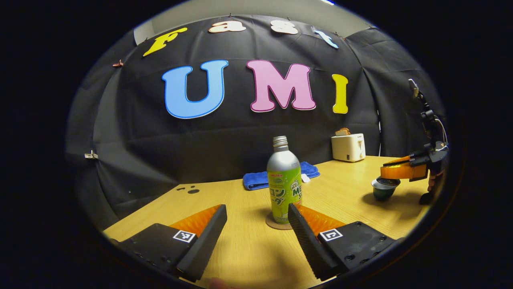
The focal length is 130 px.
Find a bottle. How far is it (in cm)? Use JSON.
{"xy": [283, 167], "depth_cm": 19.6}
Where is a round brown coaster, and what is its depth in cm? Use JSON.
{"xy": [269, 221], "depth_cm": 22.4}
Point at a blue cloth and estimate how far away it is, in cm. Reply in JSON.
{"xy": [253, 179], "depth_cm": 50.0}
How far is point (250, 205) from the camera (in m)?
0.313
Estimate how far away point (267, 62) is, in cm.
48.5
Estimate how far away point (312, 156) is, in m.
0.660
